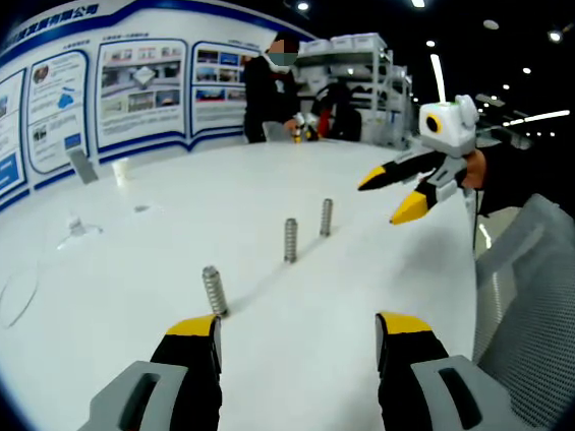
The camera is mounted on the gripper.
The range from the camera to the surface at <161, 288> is 215 mm.
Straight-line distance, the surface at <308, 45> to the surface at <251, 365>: 3069 mm.
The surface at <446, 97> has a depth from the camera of 3042 mm.
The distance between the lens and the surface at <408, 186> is 607 mm.
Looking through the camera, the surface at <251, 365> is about 145 mm away.
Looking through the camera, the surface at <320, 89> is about 2248 mm away.
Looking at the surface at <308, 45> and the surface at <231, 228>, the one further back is the surface at <308, 45>.
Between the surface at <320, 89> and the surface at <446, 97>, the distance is 3127 mm.
